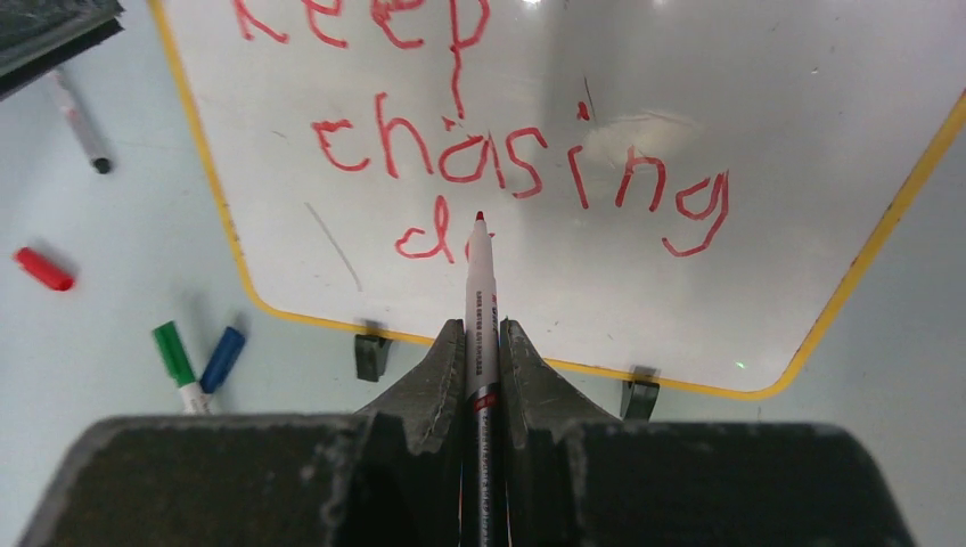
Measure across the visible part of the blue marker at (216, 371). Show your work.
Real span ≈ 4.2 cm
Endpoints: (206, 393), (237, 331)
Span in pixels = √((237 − 206)² + (393 − 331)²) = 69 px
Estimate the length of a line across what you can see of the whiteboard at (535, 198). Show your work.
Real span ≈ 30.7 cm
Endpoints: (217, 198), (910, 198)
Span in pixels = 910 − 217 = 693 px
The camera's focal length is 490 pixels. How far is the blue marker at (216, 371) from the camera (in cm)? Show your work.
Distance from the camera = focal length × real span ÷ span in pixels = 490 × 4.2 ÷ 69 = 29.8 cm
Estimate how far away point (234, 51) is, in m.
0.200
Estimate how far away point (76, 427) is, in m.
0.315
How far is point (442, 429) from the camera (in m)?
0.073
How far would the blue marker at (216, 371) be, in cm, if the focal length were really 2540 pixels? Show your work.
Distance from the camera = focal length × real span ÷ span in pixels = 2540 × 4.2 ÷ 69 = 154.6 cm
